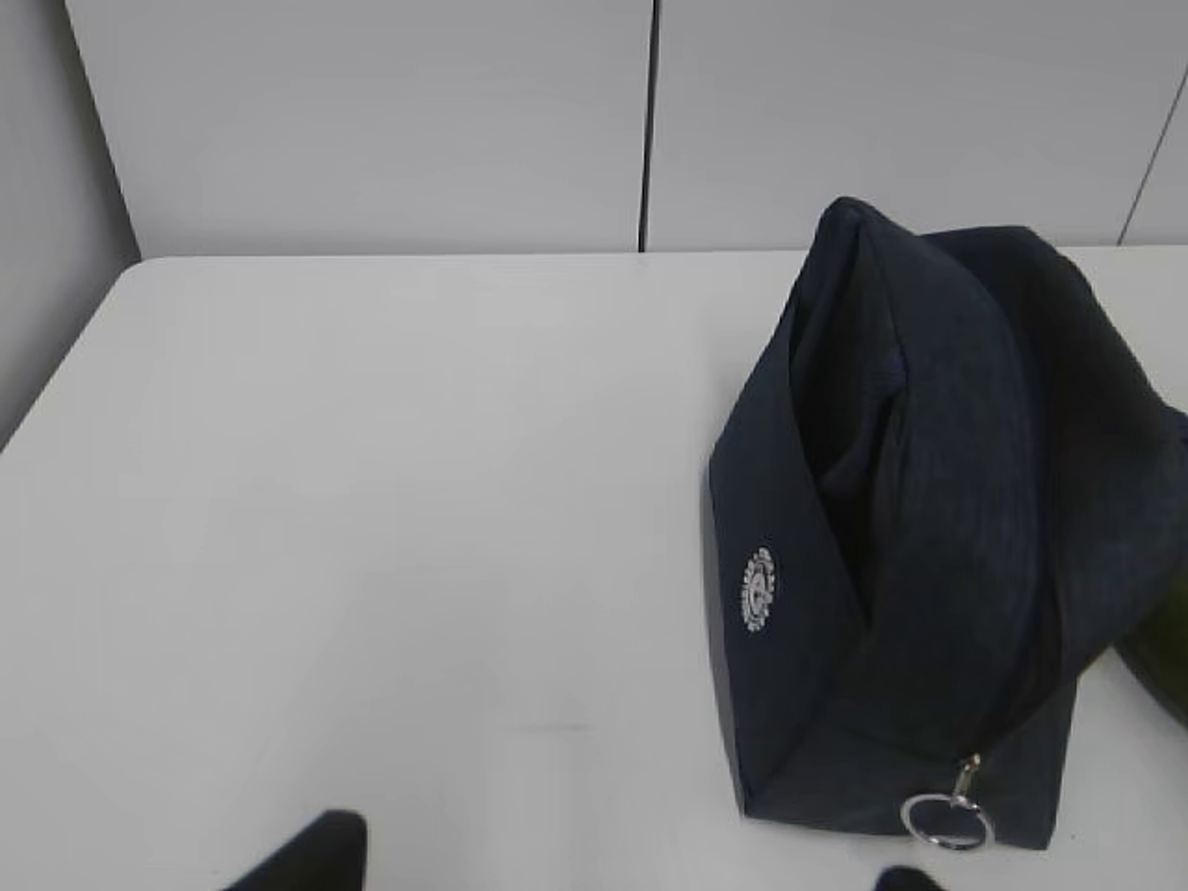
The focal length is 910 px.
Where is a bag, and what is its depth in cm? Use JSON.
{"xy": [929, 503], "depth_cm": 30.5}
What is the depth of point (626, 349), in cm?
62.1
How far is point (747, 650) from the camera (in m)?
0.410
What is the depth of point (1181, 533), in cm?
28.9
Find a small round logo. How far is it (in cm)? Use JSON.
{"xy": [758, 591], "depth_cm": 40.6}
